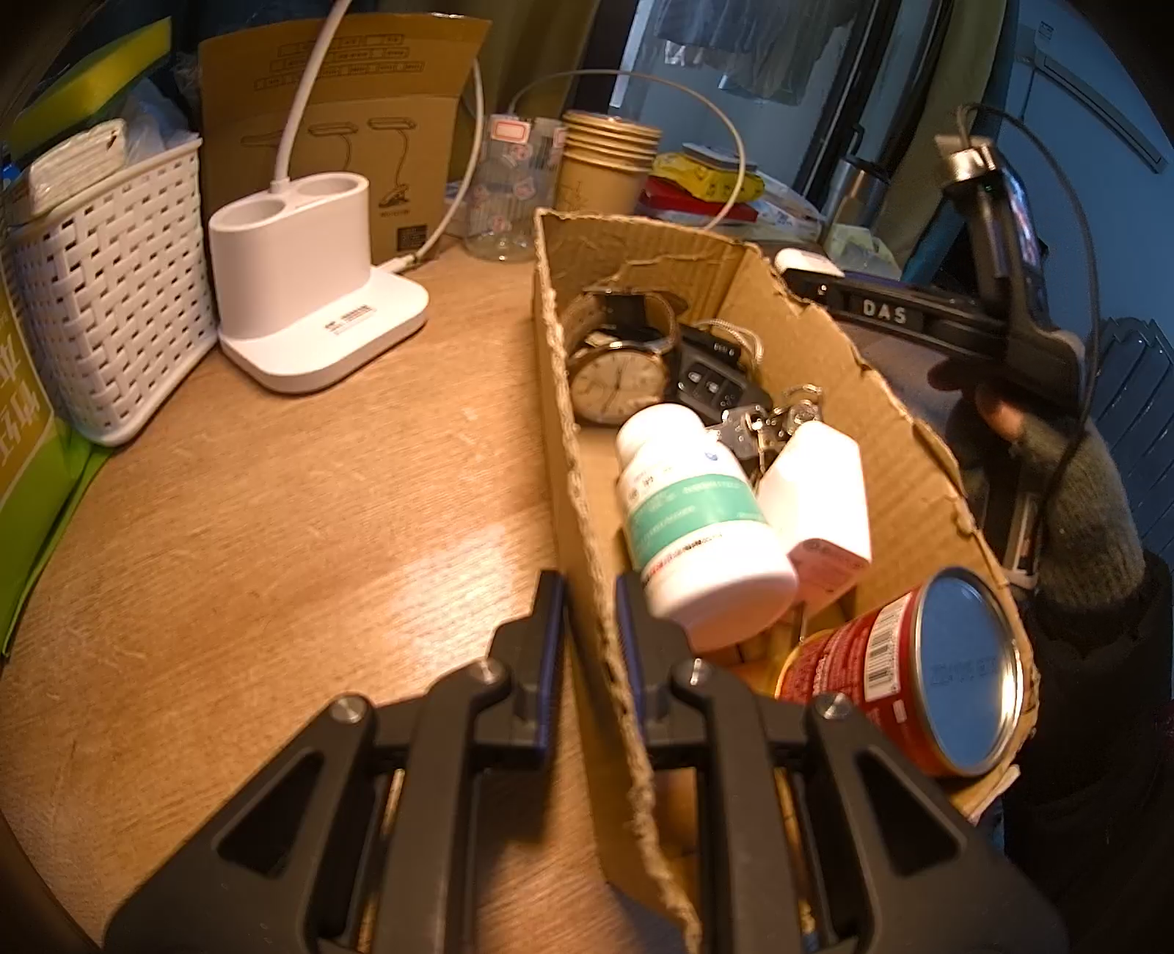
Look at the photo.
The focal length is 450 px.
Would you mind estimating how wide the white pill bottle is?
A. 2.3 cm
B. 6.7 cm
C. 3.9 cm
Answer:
C
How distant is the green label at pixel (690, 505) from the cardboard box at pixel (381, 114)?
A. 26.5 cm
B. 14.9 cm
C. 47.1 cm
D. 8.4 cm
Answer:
A
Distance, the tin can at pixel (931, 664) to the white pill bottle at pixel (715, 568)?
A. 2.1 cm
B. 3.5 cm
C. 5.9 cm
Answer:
C
